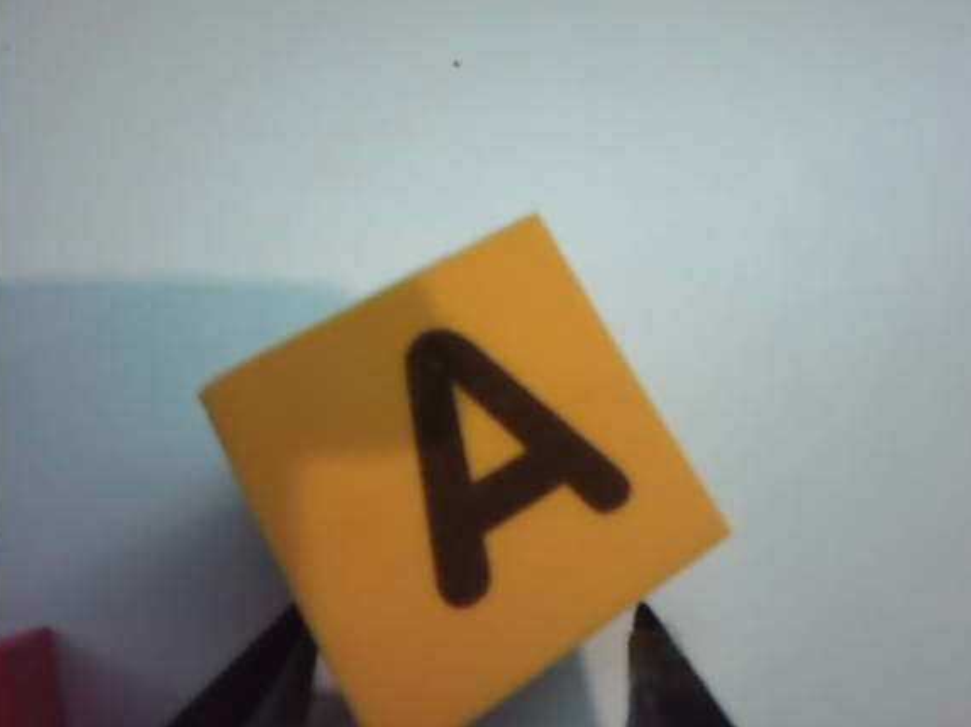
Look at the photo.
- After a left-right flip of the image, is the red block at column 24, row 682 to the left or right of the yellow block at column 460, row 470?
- Right
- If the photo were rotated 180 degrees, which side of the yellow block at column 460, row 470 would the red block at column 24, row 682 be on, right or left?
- Right
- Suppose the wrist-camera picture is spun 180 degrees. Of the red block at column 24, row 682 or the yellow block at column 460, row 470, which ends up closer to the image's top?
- The red block
